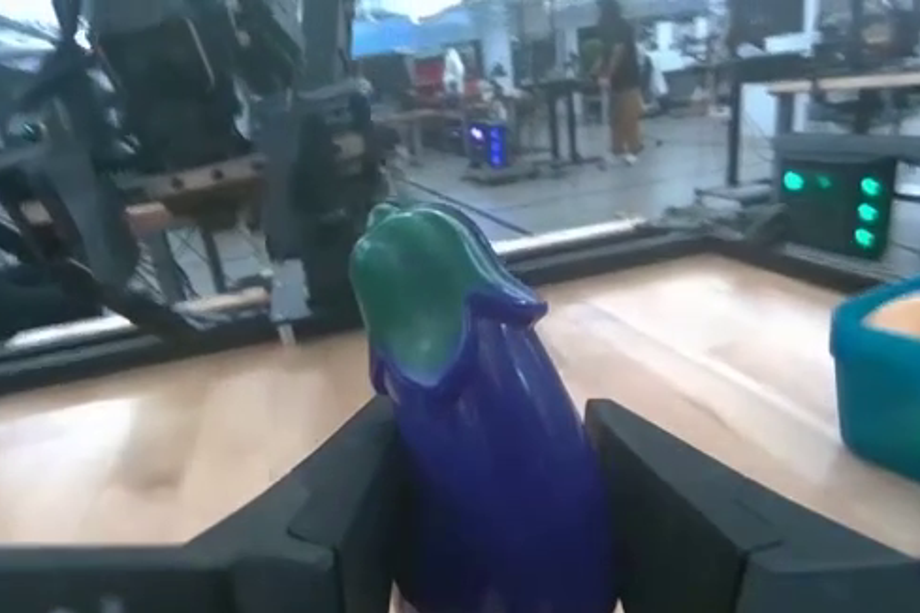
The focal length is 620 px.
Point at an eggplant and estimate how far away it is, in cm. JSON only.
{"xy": [486, 452], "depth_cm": 8.2}
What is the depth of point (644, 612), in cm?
8.1
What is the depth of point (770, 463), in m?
0.288
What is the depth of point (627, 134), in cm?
431.7
